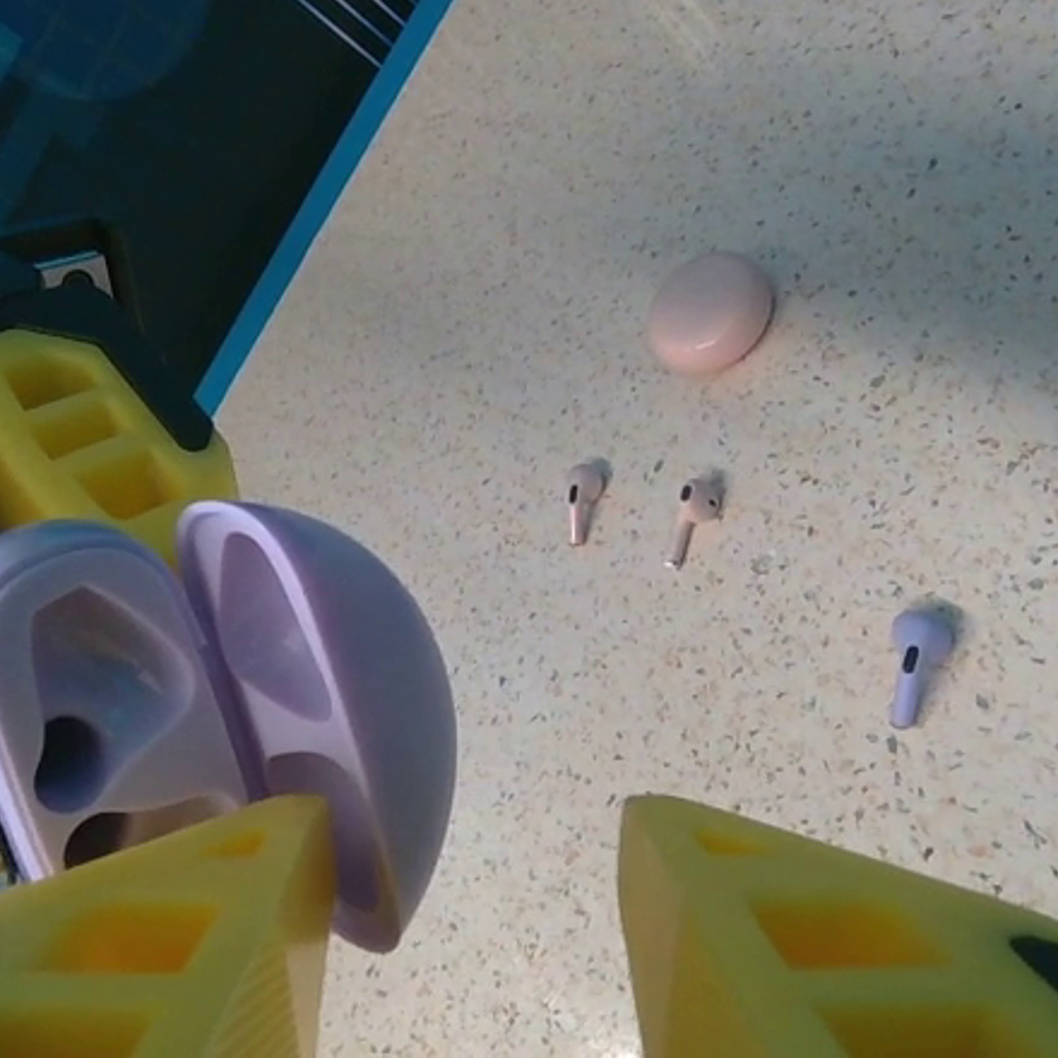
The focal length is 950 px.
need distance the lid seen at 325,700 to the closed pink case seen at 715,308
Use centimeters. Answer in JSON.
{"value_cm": 29.7}
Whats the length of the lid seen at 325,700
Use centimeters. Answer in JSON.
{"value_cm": 4.1}
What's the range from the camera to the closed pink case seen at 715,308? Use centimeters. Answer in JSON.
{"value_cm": 34.8}
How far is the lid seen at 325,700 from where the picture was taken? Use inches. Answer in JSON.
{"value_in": 3.3}
